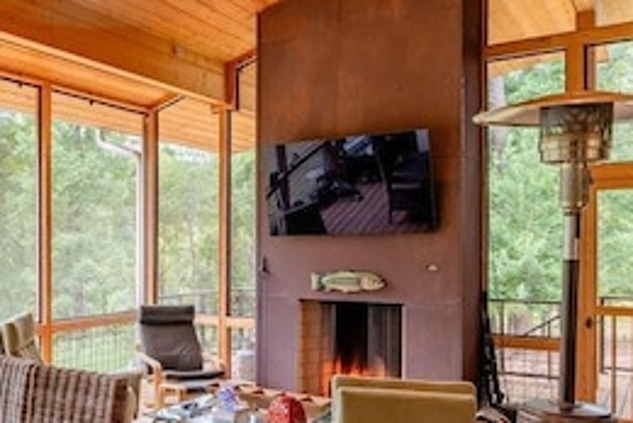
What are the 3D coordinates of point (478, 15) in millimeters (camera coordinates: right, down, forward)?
(1163, -1507, 6023)

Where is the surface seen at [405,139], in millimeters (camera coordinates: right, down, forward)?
(584, -516, 5511)

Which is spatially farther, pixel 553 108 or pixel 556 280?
pixel 556 280

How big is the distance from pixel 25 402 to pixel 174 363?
336 cm

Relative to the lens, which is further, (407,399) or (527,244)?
(527,244)

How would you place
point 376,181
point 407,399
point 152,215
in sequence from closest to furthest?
1. point 407,399
2. point 376,181
3. point 152,215

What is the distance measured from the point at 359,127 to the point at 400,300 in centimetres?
138

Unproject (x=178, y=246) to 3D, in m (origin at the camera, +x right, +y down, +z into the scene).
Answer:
(-1.40, 0.36, 6.96)

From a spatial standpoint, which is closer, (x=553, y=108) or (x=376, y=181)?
(x=553, y=108)

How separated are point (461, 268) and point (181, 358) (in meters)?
2.30

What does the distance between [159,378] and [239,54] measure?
3.27 meters

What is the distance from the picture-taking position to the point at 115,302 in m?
6.45

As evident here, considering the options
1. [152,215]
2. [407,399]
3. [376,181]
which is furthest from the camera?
[152,215]

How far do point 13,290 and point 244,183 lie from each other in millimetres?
2544

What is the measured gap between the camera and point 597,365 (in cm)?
586

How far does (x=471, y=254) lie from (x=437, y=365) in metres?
0.88

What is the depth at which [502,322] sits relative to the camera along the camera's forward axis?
6.04 meters

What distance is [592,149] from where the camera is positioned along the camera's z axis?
3.06 meters

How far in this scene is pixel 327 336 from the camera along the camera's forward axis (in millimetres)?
6047

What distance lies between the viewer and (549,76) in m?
6.18

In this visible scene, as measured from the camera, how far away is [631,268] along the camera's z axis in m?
5.82

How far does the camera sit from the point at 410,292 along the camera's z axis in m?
5.60

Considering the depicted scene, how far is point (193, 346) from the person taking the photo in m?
5.94
